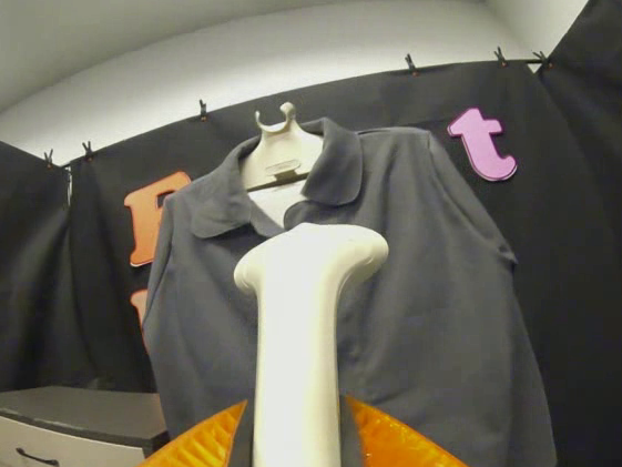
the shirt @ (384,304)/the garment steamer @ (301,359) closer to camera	garment steamer
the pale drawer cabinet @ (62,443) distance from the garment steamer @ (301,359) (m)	0.574
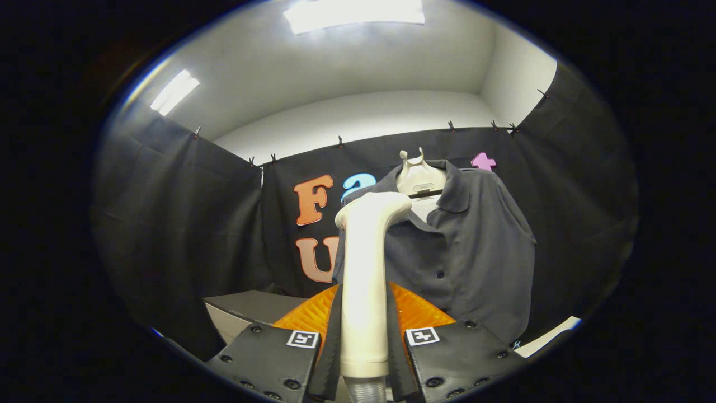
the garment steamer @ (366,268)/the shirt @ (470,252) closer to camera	garment steamer
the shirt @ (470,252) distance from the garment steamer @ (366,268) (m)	0.292
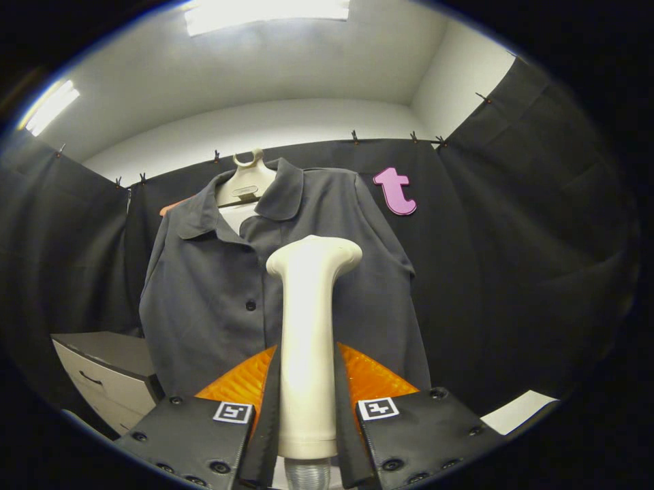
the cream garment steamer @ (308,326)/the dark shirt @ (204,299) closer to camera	cream garment steamer
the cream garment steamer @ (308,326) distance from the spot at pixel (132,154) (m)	2.965
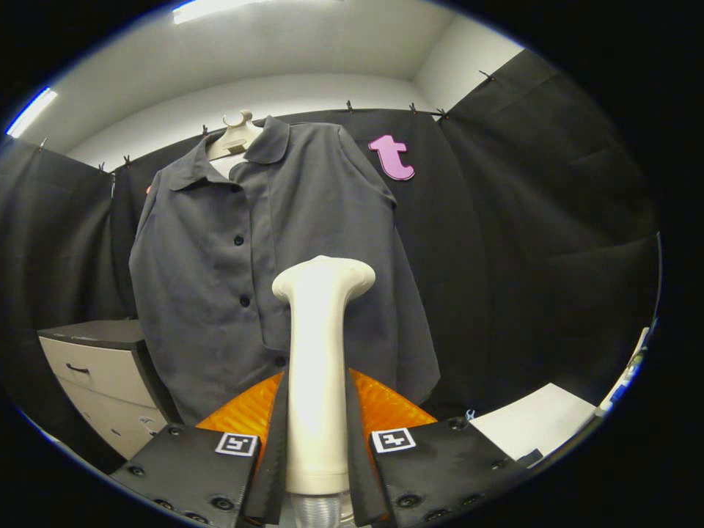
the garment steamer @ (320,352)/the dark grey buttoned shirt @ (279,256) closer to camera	garment steamer
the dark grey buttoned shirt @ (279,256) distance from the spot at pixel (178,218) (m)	0.200
